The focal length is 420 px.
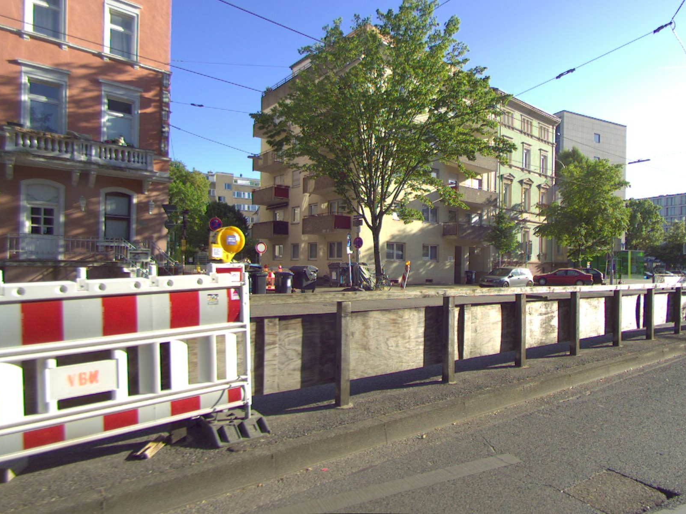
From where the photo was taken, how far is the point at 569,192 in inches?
1527

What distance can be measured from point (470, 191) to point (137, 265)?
24114mm

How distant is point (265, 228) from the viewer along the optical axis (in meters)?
33.8

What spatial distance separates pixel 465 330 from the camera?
496 centimetres

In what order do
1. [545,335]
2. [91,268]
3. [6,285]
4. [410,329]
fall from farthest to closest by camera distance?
[91,268] > [6,285] > [545,335] > [410,329]

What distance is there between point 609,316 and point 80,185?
18736 mm

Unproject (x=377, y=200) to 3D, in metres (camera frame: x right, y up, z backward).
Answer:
(2.02, 3.08, -24.01)

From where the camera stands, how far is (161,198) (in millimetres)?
19359

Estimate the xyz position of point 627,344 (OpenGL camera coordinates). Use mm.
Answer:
(4792, -1414, -6882)

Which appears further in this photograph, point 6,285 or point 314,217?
point 314,217

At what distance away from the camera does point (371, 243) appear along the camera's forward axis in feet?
91.0

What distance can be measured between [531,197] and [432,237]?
15.5 metres

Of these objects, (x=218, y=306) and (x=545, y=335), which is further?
(x=545, y=335)

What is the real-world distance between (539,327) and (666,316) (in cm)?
494

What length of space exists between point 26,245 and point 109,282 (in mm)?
3401

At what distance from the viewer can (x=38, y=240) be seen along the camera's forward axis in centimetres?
1694

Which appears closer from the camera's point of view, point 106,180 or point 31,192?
point 31,192

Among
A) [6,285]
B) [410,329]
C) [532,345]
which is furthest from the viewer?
[6,285]

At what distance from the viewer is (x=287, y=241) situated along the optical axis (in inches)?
1338

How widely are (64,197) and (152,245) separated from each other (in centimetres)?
366

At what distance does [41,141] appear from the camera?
16.1 meters

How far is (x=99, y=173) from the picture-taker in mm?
17915

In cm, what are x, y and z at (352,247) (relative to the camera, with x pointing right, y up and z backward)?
(66, 57, -2731)
